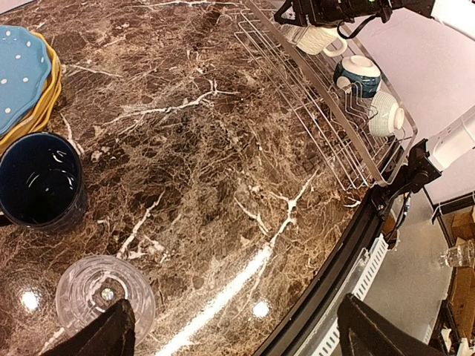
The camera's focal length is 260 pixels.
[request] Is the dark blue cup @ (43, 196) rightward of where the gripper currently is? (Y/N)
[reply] N
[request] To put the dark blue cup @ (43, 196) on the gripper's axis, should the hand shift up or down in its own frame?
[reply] down
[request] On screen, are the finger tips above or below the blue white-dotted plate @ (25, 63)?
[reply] below
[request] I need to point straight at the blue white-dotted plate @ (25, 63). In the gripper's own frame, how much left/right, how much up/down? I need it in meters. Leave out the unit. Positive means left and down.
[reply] [0.260, -0.129]
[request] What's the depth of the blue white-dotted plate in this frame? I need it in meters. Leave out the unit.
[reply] 0.222
